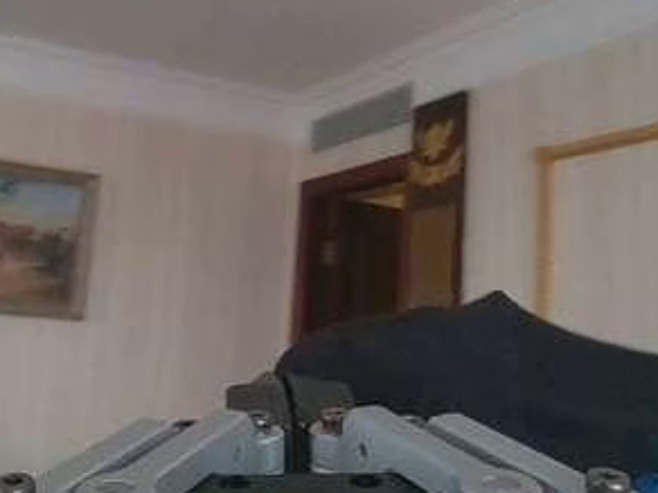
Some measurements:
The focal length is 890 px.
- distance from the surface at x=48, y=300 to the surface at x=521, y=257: 180.6 cm
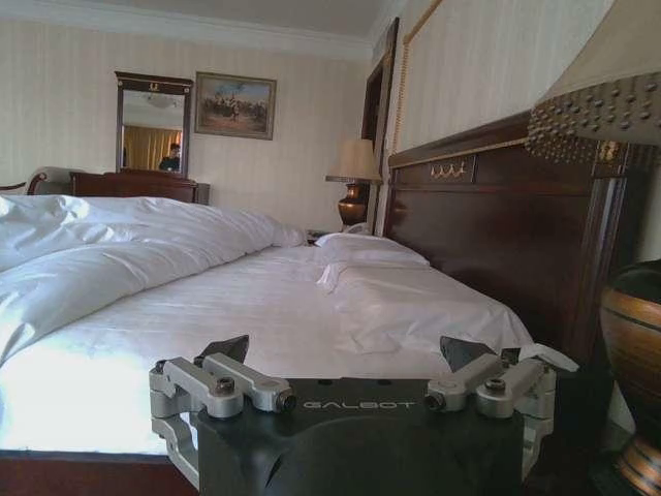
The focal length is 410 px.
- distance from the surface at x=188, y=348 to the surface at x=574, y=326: 79.9 cm
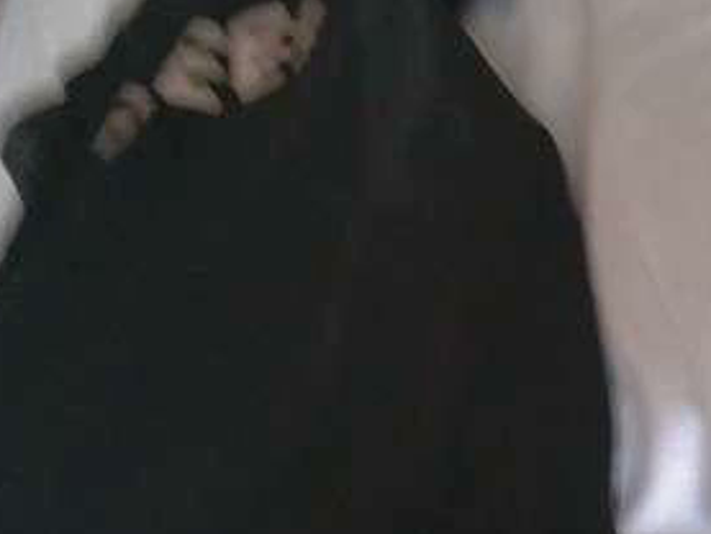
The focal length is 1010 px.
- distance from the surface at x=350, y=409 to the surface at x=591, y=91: 14.3 cm
